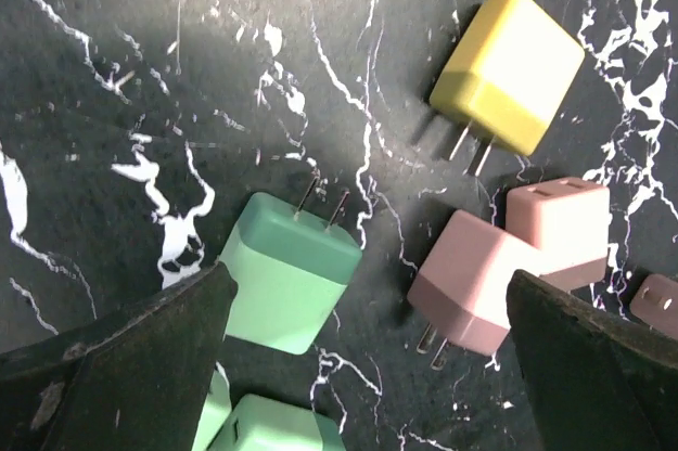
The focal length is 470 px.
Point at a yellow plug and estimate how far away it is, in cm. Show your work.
Position in the image: (515, 61)
Endpoints: (452, 57), (553, 116)
Size in the image = sqrt((553 - 452)**2 + (116 - 57)**2) = 117 px
True size ~ 4.4 cm
Distance = focal length * true size / size in the image = 470 * 4.4 / 117 = 17.7 cm
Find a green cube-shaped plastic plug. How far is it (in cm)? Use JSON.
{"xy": [215, 413], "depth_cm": 16.5}
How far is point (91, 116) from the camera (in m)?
0.14
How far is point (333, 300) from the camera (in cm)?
16.6
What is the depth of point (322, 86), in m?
0.17
